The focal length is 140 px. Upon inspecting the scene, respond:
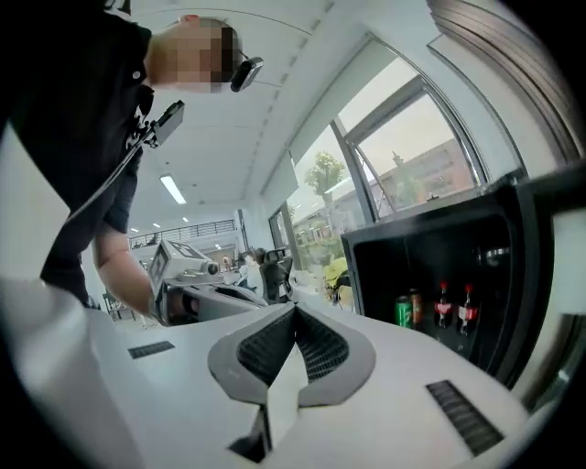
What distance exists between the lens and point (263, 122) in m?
1.738

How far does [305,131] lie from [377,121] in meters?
0.955

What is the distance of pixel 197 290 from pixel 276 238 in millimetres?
3187

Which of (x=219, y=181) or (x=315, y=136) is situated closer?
(x=315, y=136)

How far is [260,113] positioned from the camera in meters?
1.565

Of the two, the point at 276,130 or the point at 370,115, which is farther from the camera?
the point at 276,130

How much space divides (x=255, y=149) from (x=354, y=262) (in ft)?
8.911

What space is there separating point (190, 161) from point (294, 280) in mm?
2899

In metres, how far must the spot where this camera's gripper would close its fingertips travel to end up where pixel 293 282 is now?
2.473

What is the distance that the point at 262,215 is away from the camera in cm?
343.6

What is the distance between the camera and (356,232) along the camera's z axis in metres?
0.355

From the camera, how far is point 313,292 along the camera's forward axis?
1.744m

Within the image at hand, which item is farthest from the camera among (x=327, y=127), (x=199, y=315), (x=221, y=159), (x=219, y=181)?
(x=219, y=181)

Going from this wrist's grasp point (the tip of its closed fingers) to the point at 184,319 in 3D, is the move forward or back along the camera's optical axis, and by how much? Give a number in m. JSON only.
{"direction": "forward", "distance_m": 0.043}

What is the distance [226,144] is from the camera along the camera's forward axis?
195.8 centimetres

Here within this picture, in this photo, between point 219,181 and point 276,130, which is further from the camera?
point 219,181

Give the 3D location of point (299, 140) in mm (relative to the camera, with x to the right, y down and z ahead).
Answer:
(68, -1285, 1683)

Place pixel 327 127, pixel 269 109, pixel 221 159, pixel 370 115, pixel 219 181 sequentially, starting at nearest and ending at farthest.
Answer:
1. pixel 370 115
2. pixel 327 127
3. pixel 269 109
4. pixel 221 159
5. pixel 219 181

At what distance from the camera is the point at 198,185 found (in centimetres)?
276.4

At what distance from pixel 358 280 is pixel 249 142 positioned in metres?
2.624

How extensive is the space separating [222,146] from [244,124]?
0.565 m

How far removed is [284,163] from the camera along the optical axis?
2173 millimetres

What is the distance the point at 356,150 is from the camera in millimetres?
1137

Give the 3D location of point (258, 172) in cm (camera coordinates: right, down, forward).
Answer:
(-76.9, -131.4, 274.8)

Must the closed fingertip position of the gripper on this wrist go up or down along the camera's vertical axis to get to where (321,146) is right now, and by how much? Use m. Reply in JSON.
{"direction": "up", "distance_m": 1.134}

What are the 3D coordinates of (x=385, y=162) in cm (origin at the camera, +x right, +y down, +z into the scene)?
(80.4, -64.3, 102.9)

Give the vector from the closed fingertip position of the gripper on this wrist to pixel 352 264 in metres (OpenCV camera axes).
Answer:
(0.166, 0.030, 0.259)
